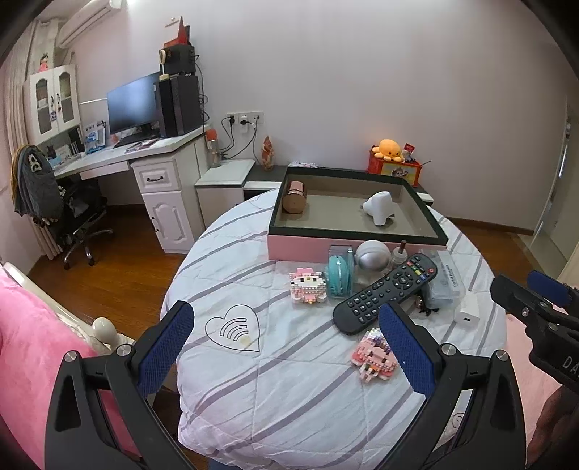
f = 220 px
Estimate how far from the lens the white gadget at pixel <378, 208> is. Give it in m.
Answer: Close to 0.382m.
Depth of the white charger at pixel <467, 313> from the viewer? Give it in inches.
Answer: It's about 8.3in away.
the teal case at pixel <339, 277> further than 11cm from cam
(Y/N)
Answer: Y
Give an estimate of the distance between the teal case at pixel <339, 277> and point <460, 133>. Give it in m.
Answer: My estimate is 1.795m.
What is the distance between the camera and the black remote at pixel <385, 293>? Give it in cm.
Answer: The black remote at pixel <385, 293> sits about 24.4cm away.
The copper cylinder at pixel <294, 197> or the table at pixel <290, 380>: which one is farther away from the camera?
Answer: Farther: the copper cylinder
